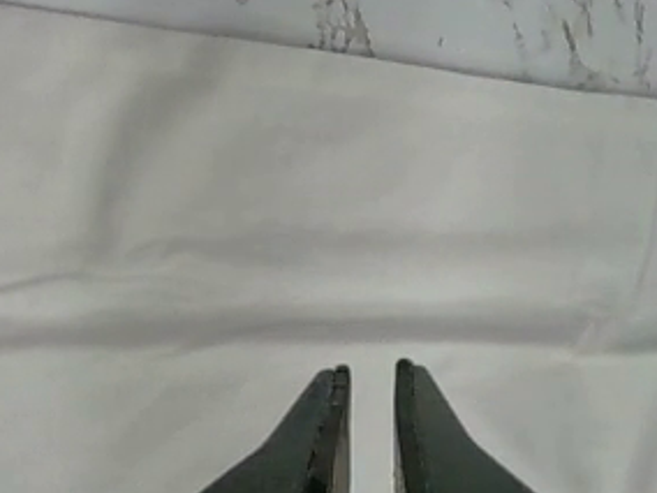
depth from camera for the spot at [301, 341]
About 31.1 centimeters.
Camera distance of the spot at [484, 408]?
Roughly 34.1 centimeters.
Checking: how far is the spot at [96, 214] from my camera right now?
Depth: 27.8 centimeters.
What's the distance from my viewpoint to the spot at [352, 346]?
Somewhere near 31.7 centimeters.
What's the distance from my viewpoint to the spot at [320, 105]?
Its depth is about 28.9 centimeters.
Estimate how far from the lens the spot at [651, 128] is.
About 32.9 centimeters.
Along the viewing direction, how far away is the spot at [114, 366]?
Around 29.3 centimeters.
